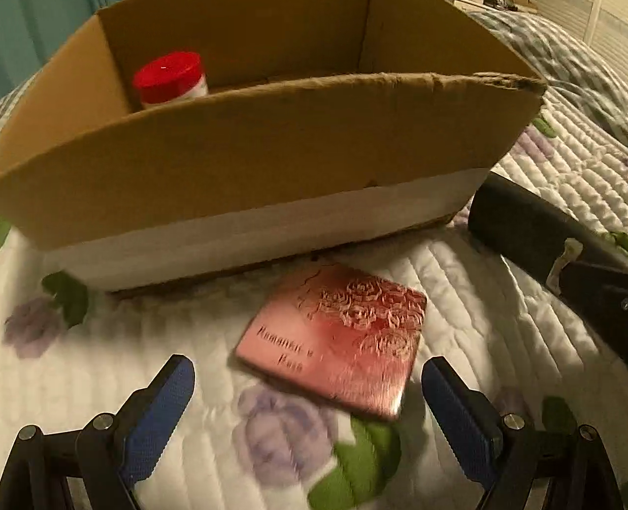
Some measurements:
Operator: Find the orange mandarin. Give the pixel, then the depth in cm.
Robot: no orange mandarin in this image
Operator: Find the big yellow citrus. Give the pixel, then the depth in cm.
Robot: not in the image
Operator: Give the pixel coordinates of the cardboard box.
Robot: x=270, y=155
